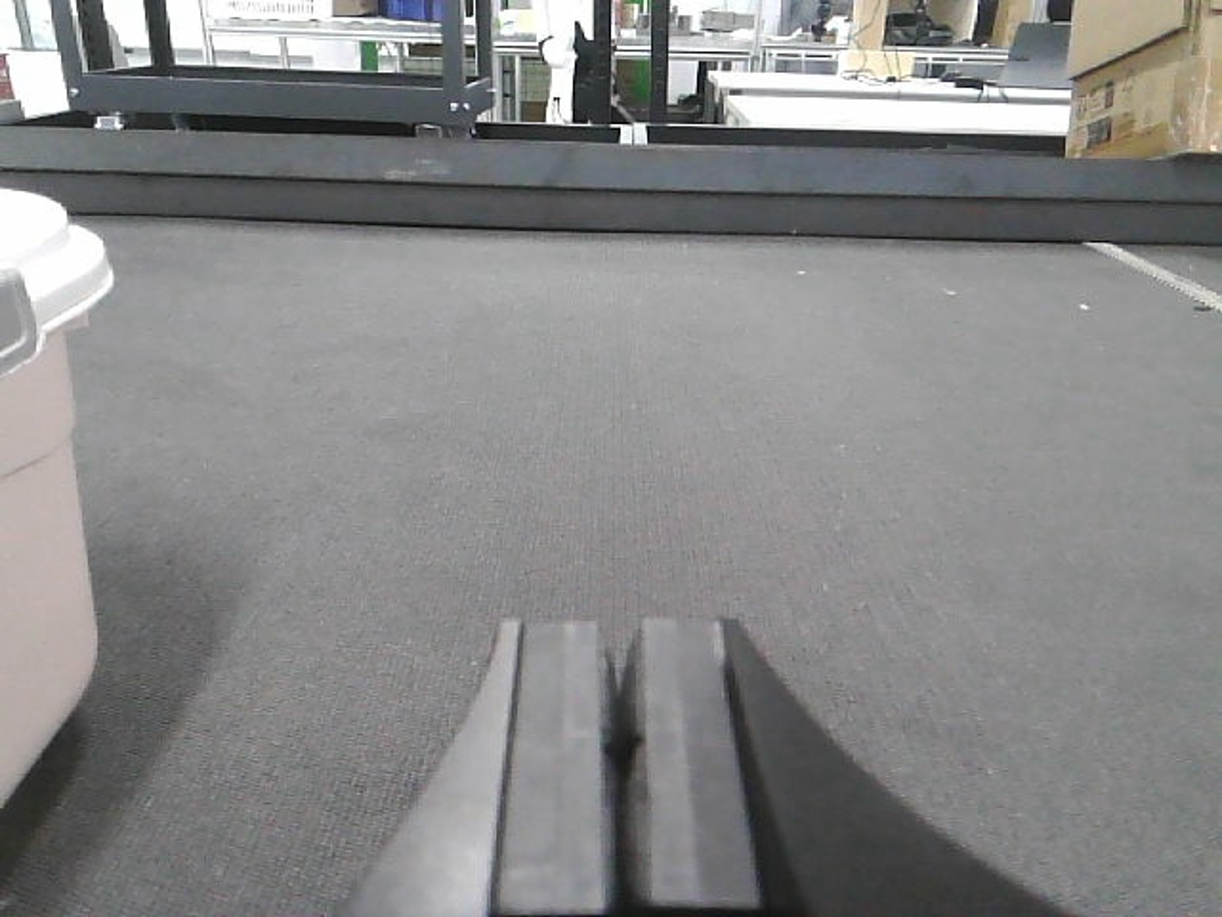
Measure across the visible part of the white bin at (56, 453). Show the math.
Real size ≈ 15.4 cm
Opposite edges: (56, 205), (56, 730)
Size in pixels = 730 - 205 = 525 px
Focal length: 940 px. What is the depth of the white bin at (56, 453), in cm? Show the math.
Distance = focal length * real size / size in pixels = 940 * 15.4 / 525 = 27.6 cm
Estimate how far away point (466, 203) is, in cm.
91.3
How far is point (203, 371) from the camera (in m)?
0.58
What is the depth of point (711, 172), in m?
0.91
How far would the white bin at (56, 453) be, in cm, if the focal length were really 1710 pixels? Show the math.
Distance = focal length * real size / size in pixels = 1710 * 15.4 / 525 = 50.2 cm
